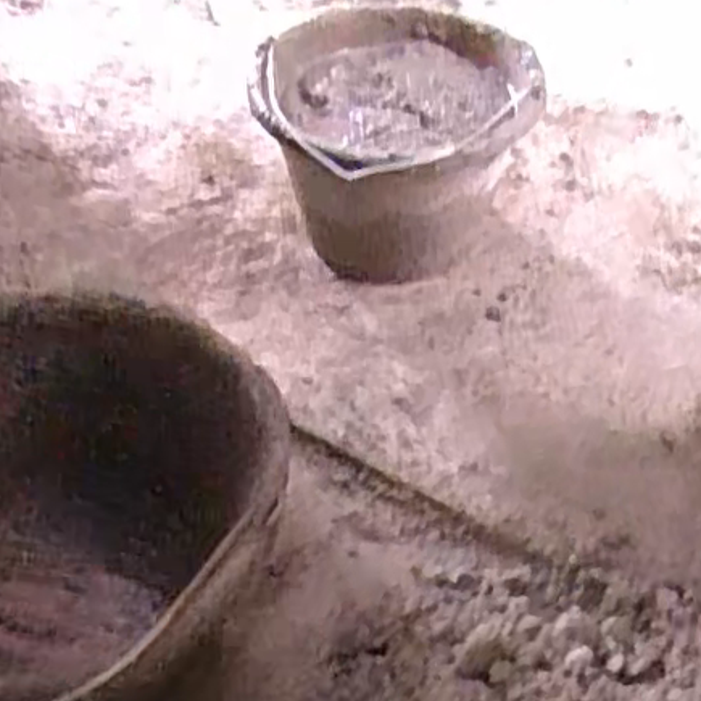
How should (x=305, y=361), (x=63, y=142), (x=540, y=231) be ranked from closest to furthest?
(x=305, y=361) → (x=540, y=231) → (x=63, y=142)

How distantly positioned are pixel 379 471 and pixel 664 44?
74.9 cm

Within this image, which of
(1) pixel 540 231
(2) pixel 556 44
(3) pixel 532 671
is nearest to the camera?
(3) pixel 532 671

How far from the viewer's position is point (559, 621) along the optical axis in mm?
614

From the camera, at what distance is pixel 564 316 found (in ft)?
2.63

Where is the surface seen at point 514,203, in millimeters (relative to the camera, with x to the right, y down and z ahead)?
(154, -137, 911)

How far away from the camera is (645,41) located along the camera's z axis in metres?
1.17

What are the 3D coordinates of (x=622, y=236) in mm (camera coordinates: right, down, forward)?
(245, -103, 873)

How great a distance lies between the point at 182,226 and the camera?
0.88m

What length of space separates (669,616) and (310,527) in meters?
0.24

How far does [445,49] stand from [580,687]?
0.54 m

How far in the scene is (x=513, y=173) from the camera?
93.7 centimetres

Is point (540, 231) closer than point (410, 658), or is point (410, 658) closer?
point (410, 658)

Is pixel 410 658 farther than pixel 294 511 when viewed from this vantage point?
No

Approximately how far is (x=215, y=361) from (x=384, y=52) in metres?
0.43

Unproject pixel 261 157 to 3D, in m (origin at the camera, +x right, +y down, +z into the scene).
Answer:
(-0.086, -0.189, 0.959)

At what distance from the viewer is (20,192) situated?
898 mm

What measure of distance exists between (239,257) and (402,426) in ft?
0.74

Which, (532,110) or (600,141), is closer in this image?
(532,110)

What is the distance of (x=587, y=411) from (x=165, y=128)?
1.694 ft

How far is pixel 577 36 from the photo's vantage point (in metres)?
1.21

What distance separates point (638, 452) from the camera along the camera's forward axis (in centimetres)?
70.6

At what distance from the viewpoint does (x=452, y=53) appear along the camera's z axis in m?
0.85
